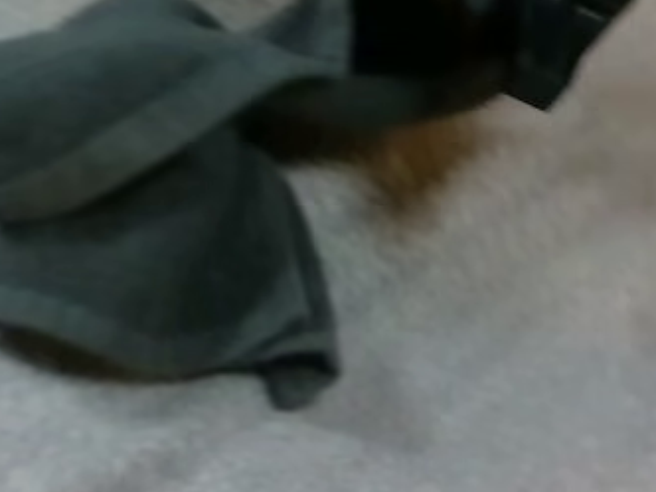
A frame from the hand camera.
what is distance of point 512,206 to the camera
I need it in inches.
20.3 inches

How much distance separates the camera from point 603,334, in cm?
48.9 centimetres

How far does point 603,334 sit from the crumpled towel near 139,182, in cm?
20.3 centimetres

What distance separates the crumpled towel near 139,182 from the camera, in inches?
16.0 inches

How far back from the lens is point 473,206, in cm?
50.7 centimetres

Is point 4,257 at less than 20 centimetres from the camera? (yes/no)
no

